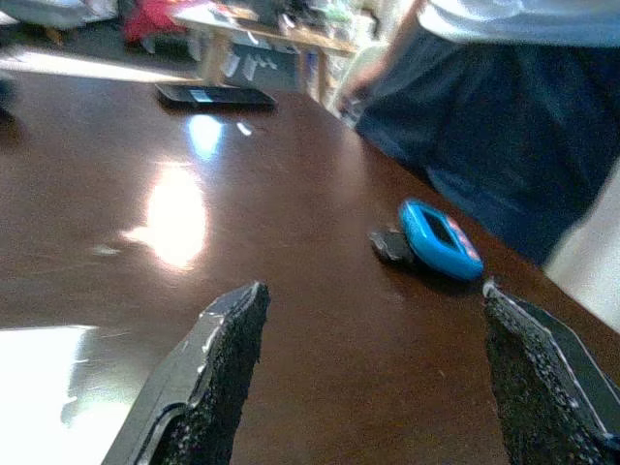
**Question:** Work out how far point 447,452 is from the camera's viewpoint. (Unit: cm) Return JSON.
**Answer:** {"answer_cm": 18.5}

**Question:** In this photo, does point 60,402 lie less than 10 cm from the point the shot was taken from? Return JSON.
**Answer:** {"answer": false}

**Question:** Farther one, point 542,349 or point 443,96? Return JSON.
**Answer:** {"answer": "point 443,96"}

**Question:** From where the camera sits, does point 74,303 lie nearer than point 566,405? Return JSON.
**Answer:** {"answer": false}

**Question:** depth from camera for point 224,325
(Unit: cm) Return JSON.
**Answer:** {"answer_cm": 8.3}

